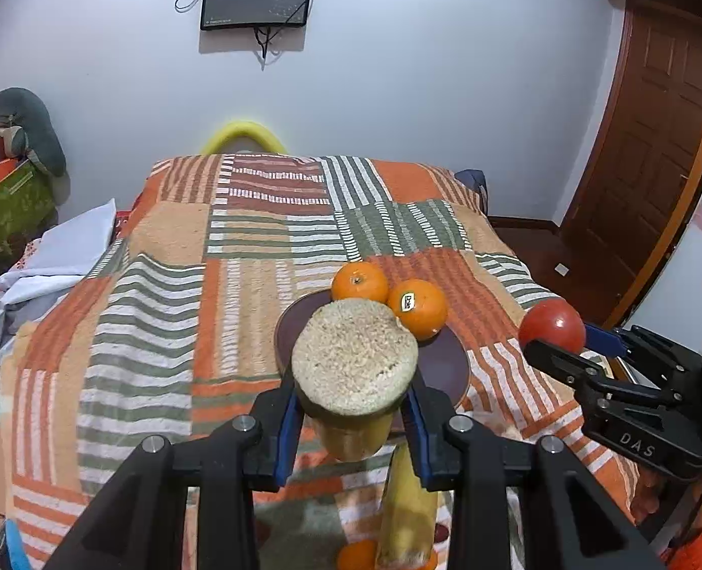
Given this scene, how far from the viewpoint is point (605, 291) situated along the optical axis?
59.32 inches

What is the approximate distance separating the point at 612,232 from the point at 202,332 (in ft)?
7.154

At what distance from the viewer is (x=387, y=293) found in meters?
0.328

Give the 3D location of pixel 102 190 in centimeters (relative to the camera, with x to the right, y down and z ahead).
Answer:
(-115.1, -43.5, 104.1)

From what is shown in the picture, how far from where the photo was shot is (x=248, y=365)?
0.885 feet

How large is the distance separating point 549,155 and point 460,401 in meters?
1.975

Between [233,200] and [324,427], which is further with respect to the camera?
[233,200]

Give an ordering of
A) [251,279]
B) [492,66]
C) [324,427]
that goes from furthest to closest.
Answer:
[492,66] > [251,279] > [324,427]

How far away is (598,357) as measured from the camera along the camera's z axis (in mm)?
347

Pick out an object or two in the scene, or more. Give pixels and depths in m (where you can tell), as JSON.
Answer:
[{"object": "purple plate", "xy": [447, 364], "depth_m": 0.297}, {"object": "bedspread", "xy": [161, 314], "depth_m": 0.292}, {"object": "wooden door", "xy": [656, 163]}]

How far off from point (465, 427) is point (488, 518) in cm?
3.0

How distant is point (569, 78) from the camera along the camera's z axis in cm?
117.8

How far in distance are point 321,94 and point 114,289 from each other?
3.750 feet

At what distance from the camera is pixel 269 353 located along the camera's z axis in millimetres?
286

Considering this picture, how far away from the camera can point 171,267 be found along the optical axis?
35.2 centimetres

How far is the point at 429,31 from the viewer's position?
96.7 centimetres

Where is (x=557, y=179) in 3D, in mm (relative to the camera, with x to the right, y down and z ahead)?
(1424, -732, 1702)

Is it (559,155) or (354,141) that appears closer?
(354,141)
